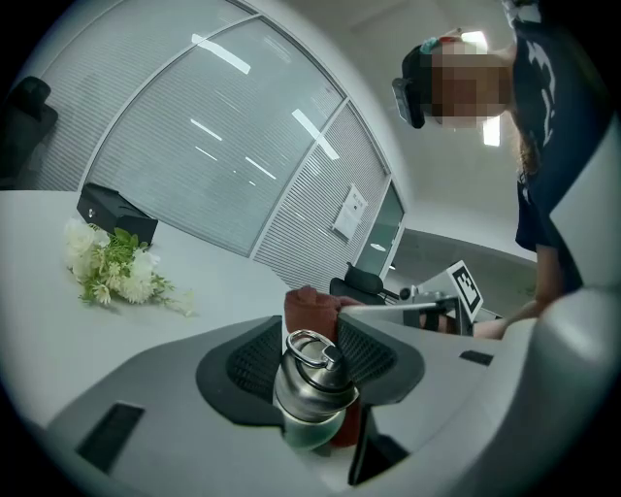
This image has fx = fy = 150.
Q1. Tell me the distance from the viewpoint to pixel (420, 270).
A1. 3.212 metres

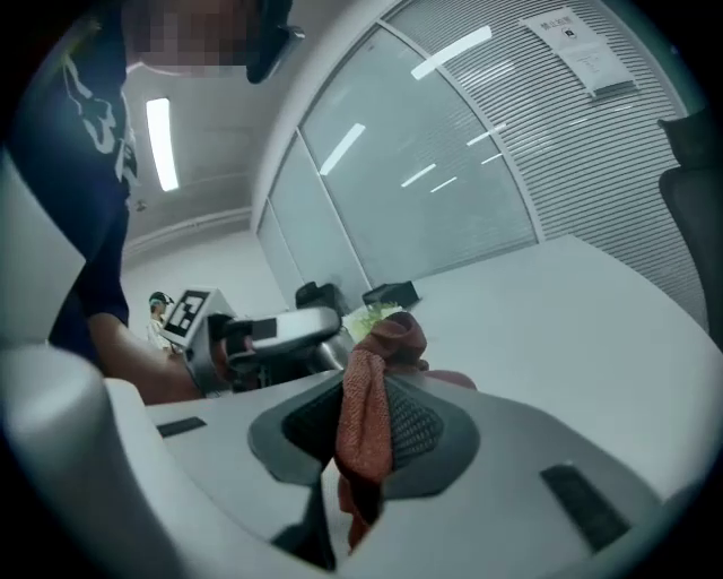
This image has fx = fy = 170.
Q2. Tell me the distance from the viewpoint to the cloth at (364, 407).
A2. 0.081 metres

